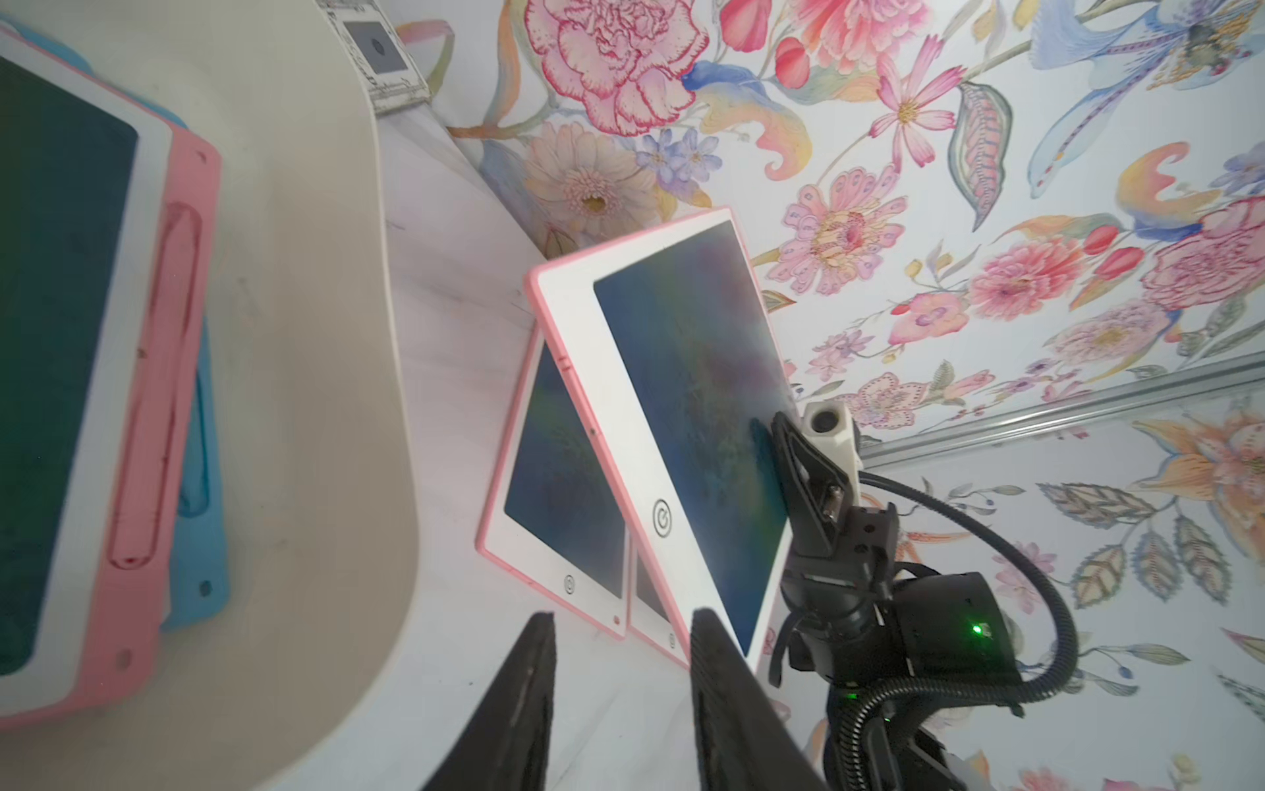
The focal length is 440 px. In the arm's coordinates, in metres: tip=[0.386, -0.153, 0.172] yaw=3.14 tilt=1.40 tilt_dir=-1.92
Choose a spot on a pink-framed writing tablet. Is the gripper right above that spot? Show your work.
Pink-framed writing tablet: pixel (112, 190)
Going straight down, the gripper lands at: (361, 675)
Gap right in the picture ≈ -0.109 m
Gap up in the picture ≈ 0.117 m
Picture right, in the arm's axes = (cos(yaw), sin(yaw)) = (cos(3.14), sin(3.14)) = (-1.000, 0.002)
Picture up, in the arm's axes = (-sin(yaw), cos(yaw)) = (-0.002, -1.000)
Move = gap right · picture right + gap up · picture up = -0.109 · (-1.000, 0.002) + 0.117 · (-0.002, -1.000) = (0.109, -0.117) m
Target = tip + move = (0.386, -0.153) + (0.109, -0.117) = (0.495, -0.270) m
Length of the move = √(0.109² + (-0.117)²) = 0.160 m
Lined up (within 0.02 m)? 0.160 ≥ 0.02, so no
